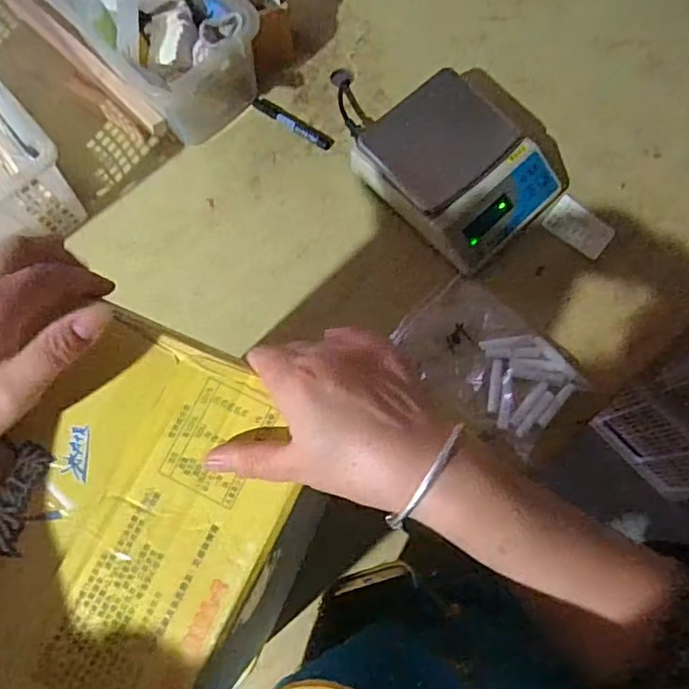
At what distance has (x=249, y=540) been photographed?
0.326m

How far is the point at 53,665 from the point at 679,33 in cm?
111.9

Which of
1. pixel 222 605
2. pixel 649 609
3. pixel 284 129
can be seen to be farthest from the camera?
pixel 284 129

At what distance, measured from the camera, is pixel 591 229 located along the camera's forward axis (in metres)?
0.801

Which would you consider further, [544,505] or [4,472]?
[4,472]

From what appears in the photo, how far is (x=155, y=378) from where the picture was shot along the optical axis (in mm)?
358

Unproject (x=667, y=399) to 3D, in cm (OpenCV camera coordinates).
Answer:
(67.1, 11.4, 117.8)

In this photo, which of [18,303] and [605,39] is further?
[605,39]

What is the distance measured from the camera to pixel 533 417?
0.721 meters

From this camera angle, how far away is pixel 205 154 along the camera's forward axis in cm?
84.6

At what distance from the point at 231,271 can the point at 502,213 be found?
0.383 meters

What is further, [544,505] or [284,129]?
[284,129]

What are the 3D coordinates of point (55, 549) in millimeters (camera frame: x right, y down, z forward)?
(-168, 120, 331)

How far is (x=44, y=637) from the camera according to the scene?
31.8cm

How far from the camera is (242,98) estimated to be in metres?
0.842

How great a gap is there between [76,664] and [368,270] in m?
0.576

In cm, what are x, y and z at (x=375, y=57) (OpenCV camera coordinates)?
(4.8, -44.1, 87.1)

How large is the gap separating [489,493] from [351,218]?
0.577 metres

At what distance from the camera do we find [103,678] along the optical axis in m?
0.309

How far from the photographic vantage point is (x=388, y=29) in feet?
2.926

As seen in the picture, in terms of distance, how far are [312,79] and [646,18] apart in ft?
1.787

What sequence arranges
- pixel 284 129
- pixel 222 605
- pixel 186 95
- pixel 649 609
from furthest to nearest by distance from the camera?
pixel 284 129 → pixel 186 95 → pixel 222 605 → pixel 649 609

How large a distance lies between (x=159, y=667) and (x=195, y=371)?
166 millimetres
